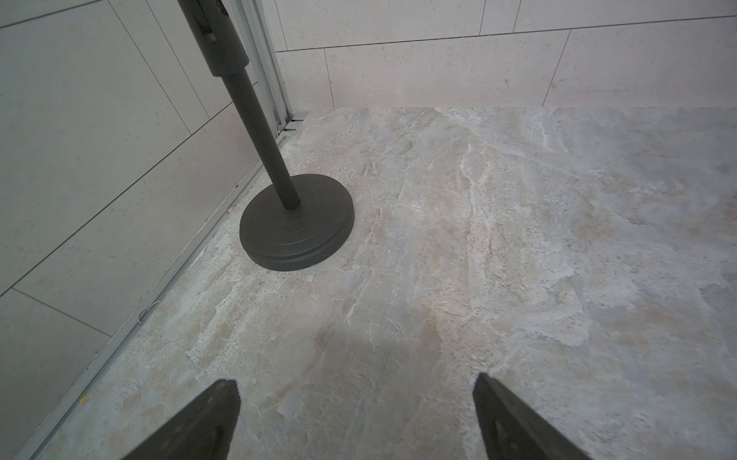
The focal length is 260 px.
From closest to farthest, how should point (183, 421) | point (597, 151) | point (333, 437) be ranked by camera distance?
point (183, 421)
point (333, 437)
point (597, 151)

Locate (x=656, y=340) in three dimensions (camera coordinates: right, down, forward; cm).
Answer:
(17.7, 5.5, 15.2)

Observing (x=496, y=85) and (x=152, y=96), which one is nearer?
(x=152, y=96)

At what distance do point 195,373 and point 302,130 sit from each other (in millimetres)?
306

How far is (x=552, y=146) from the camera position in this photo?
272mm

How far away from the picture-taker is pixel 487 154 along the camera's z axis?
27.9 centimetres

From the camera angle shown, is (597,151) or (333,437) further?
(597,151)

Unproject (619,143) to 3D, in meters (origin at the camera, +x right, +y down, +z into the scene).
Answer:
(0.265, -0.092, 0.261)

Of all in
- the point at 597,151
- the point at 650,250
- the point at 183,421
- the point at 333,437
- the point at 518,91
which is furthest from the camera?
the point at 518,91

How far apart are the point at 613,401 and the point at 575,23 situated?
1.149 ft

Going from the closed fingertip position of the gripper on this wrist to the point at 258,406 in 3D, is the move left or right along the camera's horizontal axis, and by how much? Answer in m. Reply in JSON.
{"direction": "left", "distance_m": 0.062}

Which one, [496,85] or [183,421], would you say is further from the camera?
[496,85]

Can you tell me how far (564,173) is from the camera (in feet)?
0.805

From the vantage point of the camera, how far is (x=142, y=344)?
19.9 cm

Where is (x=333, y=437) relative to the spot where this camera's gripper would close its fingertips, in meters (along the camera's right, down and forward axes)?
(-0.014, 0.054, 0.050)

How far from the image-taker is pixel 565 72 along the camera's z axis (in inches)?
12.23

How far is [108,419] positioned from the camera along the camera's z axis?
0.553 feet

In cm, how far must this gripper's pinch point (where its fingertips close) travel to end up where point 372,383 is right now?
7.2

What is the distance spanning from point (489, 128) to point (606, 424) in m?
0.278

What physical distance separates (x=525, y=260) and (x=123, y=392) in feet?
0.992

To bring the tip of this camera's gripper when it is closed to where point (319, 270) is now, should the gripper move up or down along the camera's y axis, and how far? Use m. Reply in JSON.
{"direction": "up", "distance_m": 0.027}

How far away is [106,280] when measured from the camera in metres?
0.240

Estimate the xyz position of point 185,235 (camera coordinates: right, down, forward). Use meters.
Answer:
(-0.204, -0.006, 0.305)

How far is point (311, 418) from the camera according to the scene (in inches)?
6.01

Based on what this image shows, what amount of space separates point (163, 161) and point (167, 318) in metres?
0.162

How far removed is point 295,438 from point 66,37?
1.048ft

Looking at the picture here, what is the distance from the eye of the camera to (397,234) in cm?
22.8
